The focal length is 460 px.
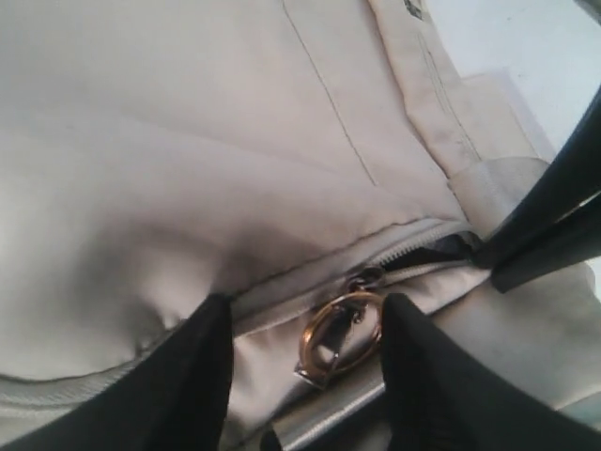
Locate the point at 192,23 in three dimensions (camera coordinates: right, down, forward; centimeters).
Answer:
(-5.1, -8.7, 22.2)

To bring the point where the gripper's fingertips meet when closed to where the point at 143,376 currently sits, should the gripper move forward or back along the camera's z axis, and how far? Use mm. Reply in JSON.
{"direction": "back", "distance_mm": 39}

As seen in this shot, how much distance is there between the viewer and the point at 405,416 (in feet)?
0.371

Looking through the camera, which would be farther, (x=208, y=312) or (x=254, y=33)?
(x=254, y=33)

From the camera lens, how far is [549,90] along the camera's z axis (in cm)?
41.8

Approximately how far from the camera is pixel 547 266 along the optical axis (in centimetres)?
13.8

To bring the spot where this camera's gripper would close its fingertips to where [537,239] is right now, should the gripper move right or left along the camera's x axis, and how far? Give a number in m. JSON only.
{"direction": "right", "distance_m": 0.069}

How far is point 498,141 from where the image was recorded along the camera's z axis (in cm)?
34.8

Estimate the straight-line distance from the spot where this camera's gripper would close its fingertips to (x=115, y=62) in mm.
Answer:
139

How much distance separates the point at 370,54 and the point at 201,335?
0.232 m

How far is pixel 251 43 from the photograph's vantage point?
9.30 inches

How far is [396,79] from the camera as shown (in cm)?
29.0

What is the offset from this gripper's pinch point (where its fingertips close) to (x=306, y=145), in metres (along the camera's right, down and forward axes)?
(0.002, -0.061, 0.103)

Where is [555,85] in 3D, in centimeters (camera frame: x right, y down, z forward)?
(23.3, -10.9, 42.4)

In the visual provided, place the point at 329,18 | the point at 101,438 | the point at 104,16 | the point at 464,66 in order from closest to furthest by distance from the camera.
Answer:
the point at 101,438 → the point at 104,16 → the point at 329,18 → the point at 464,66

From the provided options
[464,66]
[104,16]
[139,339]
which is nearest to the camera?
[139,339]

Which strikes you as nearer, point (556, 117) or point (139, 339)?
point (139, 339)

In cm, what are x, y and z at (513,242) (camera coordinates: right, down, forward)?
(6.6, 1.2, 14.3)

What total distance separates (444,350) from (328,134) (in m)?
0.157

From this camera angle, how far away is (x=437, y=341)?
3.72 inches

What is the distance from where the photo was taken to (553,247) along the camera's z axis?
5.26 inches

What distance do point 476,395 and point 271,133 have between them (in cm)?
16.0

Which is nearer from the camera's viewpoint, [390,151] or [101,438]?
[101,438]

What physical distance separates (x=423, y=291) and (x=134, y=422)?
114 millimetres

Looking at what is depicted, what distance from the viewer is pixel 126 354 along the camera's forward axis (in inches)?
5.09

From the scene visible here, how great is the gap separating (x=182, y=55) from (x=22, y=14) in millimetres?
63

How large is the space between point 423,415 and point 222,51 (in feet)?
0.600
